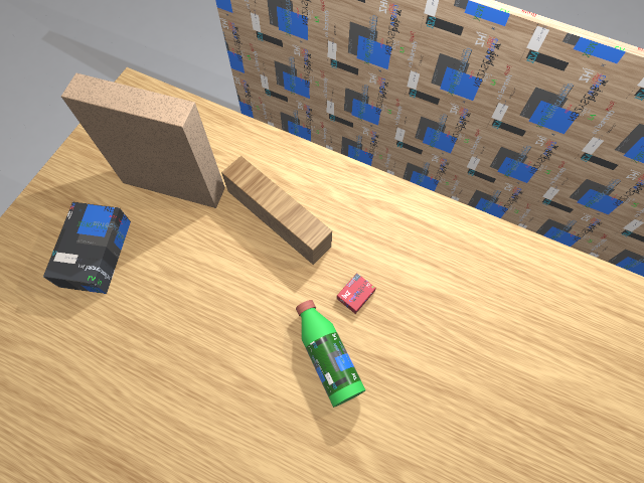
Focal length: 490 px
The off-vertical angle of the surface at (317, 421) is 90 degrees.
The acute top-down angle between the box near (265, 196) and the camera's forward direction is 48 degrees.
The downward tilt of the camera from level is 66 degrees.
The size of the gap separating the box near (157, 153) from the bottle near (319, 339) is 242 mm.
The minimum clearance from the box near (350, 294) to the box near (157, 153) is 271 mm.
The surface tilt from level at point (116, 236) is 90 degrees.
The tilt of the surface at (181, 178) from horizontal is 90 degrees.
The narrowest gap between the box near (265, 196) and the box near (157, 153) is 8 mm.
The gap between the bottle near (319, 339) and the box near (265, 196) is 71 mm.
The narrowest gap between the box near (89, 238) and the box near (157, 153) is 67 mm.
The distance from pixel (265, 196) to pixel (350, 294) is 213 mm.
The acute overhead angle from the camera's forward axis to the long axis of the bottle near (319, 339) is 26 degrees.
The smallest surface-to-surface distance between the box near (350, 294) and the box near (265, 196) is 67 mm.
